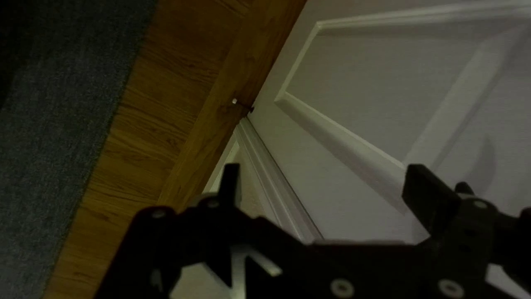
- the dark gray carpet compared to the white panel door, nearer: the white panel door
